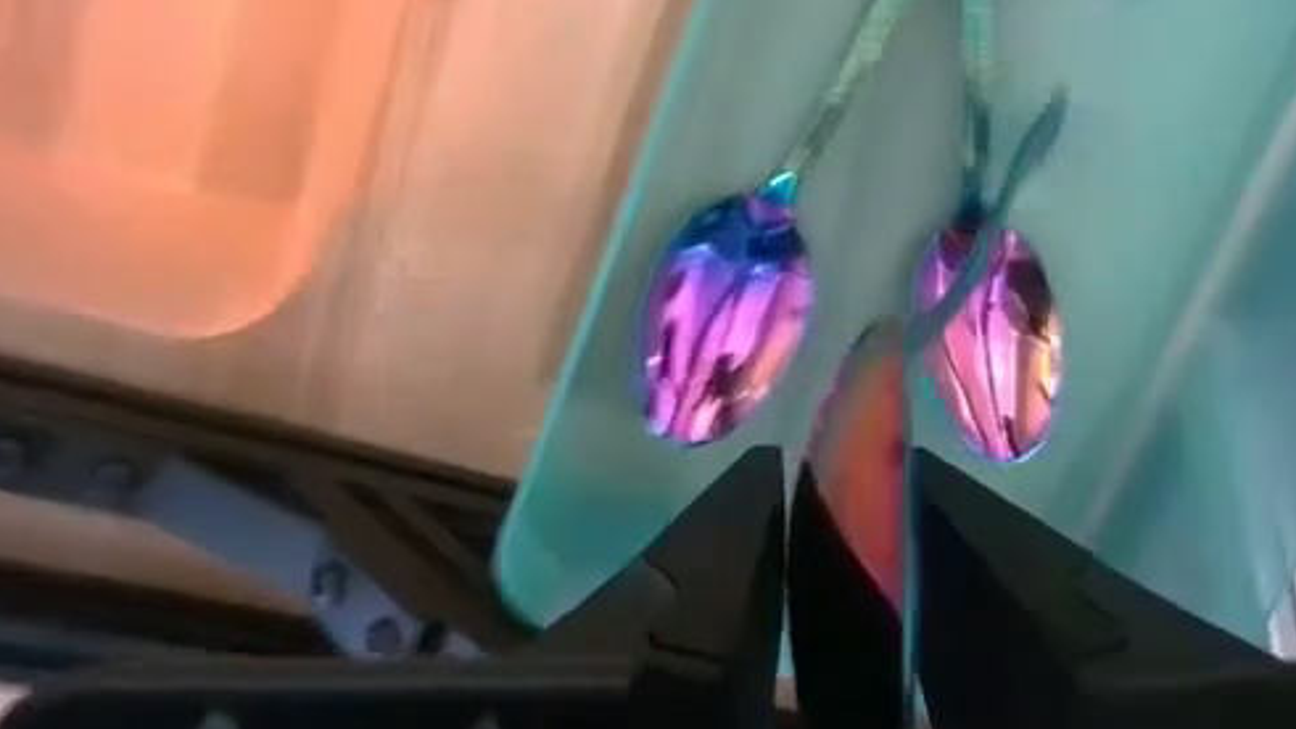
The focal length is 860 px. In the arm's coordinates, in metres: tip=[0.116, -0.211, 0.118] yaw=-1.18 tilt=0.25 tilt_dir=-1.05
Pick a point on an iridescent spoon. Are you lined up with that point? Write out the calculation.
Iridescent spoon: pixel (729, 299)
Where the gripper would land: (706, 291)
Error right in the picture ≈ 0.006 m
Error up in the picture ≈ -0.002 m
Picture right, in the arm's axes = (cos(yaw), sin(yaw)) = (cos(-1.18), sin(-1.18)) = (0.381, -0.925)
Picture up, in the arm's axes = (-sin(yaw), cos(yaw)) = (0.925, 0.381)
Move = error right * picture right + error up * picture up = 0.006 * (0.381, -0.925) + (-0.002) * (0.925, 0.381) = (0.000, -0.006) m
Target = tip + move = (0.116, -0.211) + (0.000, -0.006) = (0.116, -0.217) m
Distance to move = sqrt(0.000^2 + (-0.006)^2) = 0.006 m
Lined up (within 0.02 m)? 0.006 < 0.02, so yes
